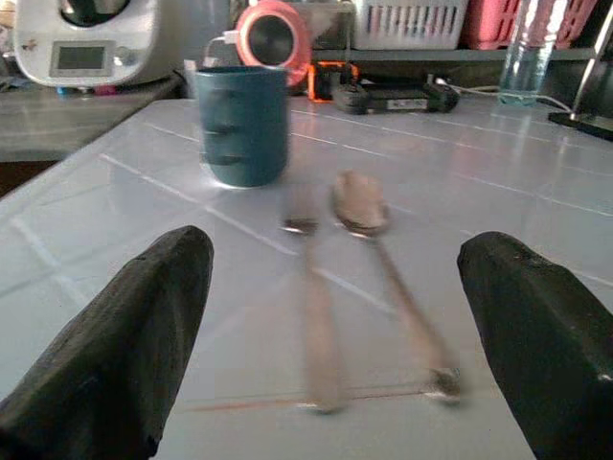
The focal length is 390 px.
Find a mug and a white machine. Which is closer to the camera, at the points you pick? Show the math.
Mug: at (241, 100), depth ≈ 29.1 cm
White machine: at (78, 43), depth ≈ 80.2 cm
Depths: 29.1 < 80.2
Closer: mug
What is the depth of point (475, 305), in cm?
9.5
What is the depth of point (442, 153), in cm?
45.1
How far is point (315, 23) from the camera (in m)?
0.755
